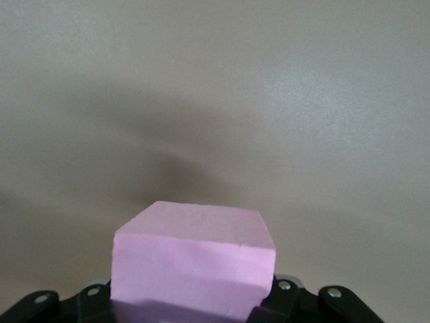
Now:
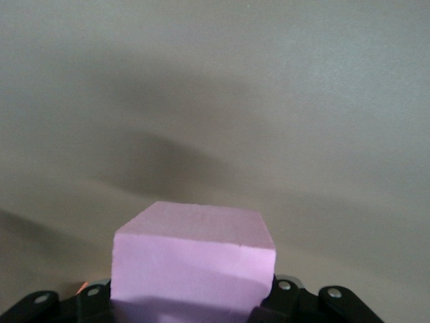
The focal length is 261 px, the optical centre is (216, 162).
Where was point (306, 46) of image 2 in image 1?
[218, 93]
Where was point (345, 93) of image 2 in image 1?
[255, 132]
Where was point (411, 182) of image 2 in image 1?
[322, 211]
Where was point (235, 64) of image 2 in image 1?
[160, 108]
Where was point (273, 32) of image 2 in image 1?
[191, 82]
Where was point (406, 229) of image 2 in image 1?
[324, 255]
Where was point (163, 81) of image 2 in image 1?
[100, 121]
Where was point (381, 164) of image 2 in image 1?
[294, 194]
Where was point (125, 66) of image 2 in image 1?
[67, 108]
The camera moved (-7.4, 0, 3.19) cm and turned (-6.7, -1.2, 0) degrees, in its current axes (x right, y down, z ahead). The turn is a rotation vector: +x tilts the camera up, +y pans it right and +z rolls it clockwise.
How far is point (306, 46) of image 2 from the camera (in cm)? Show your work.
In image 1: (218, 93)
Lens distortion: small
With the camera's turn undone = (218, 93) rotated by (6.7, 1.2, 0) degrees = (224, 59)
Disparity in x = 224 − 306 = -82 px
Pixels from centre = 224 − 216 = 8 px
Depth = (focal length × move right − pixels from centre × move ahead) / disparity = (261 × (-7.4) − 8 × 3.19) / (-82) = (-1931.4 − 25.52) / (-82) = -1956.92 / (-82) = 23.9 cm
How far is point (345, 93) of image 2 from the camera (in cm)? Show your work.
In image 1: (255, 132)
Lens distortion: small
With the camera's turn undone = (255, 132) rotated by (6.7, 1.2, 0) degrees = (261, 100)
Disparity in x = 261 − 345 = -84 px
Pixels from centre = 261 − 216 = 45 px
Depth = (focal length × move right − pixels from centre × move ahead) / disparity = (261 × (-7.4) − 45 × 3.19) / (-84) = (-1931.4 − 143.55) / (-84) = -2074.95 / (-84) = 24.7 cm
